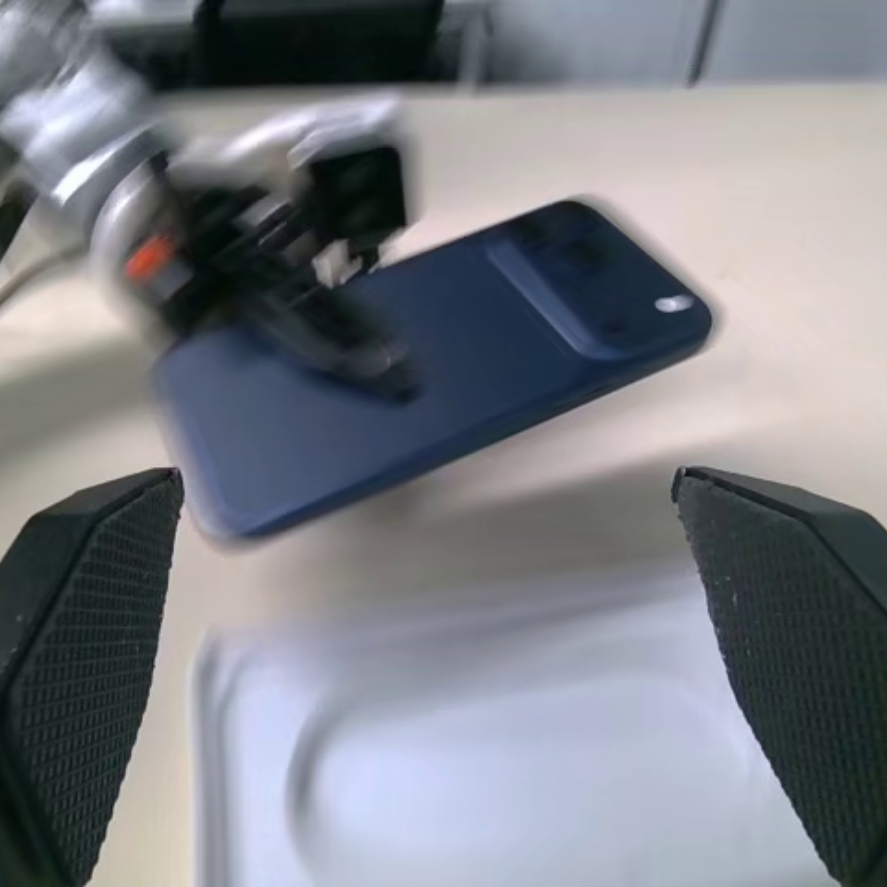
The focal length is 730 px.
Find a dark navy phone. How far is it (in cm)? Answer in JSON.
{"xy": [542, 313], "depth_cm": 20.9}
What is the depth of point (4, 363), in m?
0.339
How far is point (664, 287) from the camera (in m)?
0.210
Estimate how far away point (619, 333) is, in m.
0.200
